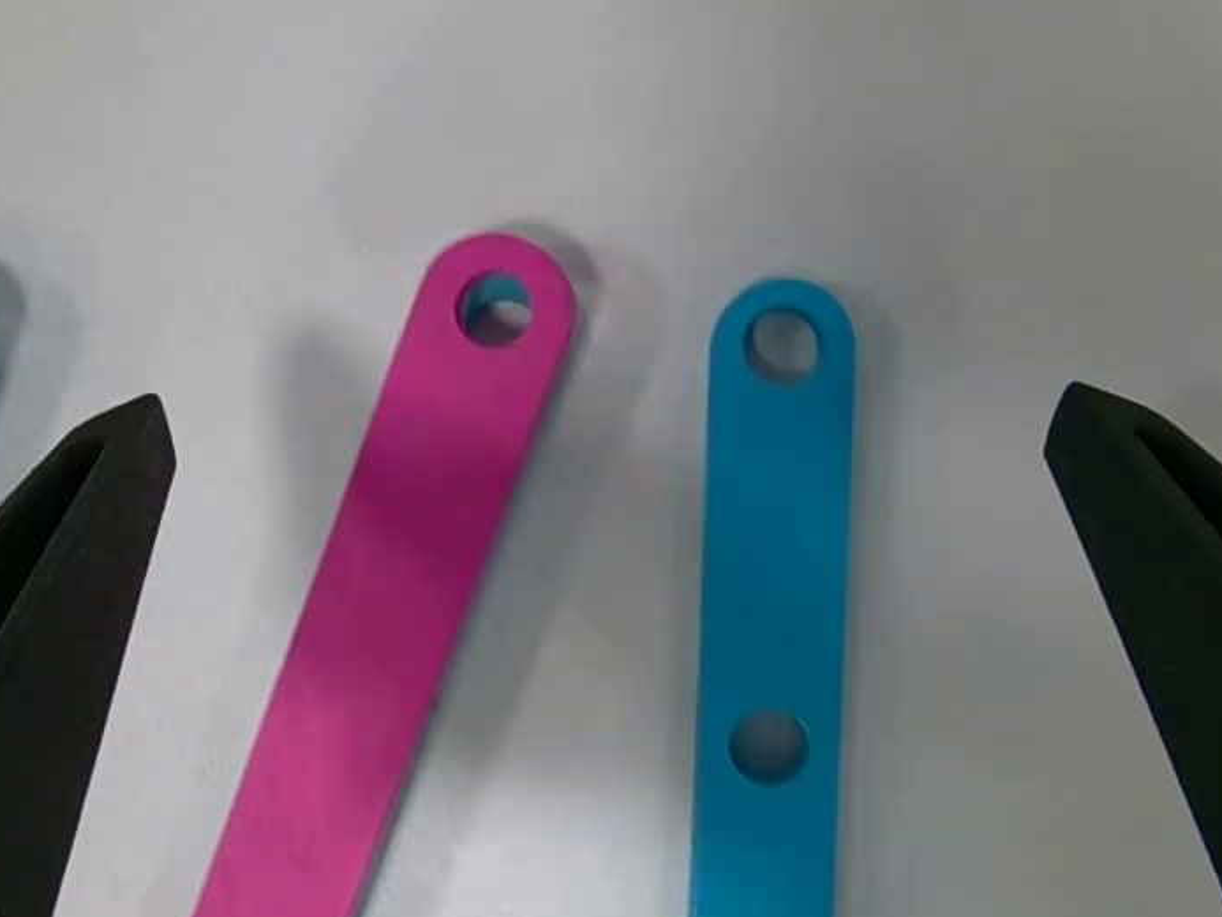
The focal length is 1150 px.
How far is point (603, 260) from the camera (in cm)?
15.1
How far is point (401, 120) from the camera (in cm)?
15.3
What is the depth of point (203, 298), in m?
0.16
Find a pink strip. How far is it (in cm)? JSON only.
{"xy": [469, 390], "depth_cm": 14.1}
